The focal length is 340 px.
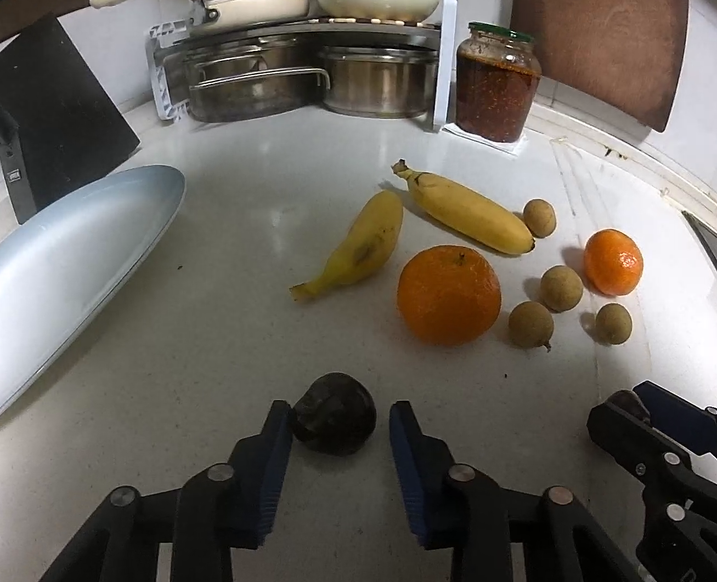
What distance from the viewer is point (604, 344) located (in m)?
0.155

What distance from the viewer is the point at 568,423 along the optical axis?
124 mm

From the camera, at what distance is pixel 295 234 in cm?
20.8

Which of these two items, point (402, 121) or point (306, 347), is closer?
point (306, 347)

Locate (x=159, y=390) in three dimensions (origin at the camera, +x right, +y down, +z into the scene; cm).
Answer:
(-9.0, 4.3, 12.9)

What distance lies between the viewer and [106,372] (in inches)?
5.17

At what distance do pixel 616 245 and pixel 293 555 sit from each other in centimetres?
23.6

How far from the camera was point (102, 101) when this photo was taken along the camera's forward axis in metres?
0.255

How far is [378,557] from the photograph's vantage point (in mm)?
88

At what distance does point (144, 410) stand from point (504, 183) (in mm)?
315

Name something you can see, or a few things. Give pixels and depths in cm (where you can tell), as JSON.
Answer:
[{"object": "dark chestnut", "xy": [335, 421], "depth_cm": 10.2}, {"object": "long pale blue plate", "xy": [38, 292]}, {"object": "jar", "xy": [496, 90], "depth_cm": 30.6}, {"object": "black knife block", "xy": [49, 117]}]

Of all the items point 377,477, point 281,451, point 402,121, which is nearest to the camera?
point 281,451

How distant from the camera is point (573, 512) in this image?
0.168 ft

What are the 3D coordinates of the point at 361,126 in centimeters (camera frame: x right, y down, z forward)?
(0.6, -19.4, 36.2)

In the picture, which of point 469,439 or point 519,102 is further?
point 519,102

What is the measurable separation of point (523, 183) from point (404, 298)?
227 millimetres

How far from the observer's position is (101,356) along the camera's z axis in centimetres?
13.8

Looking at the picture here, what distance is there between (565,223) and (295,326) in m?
0.234
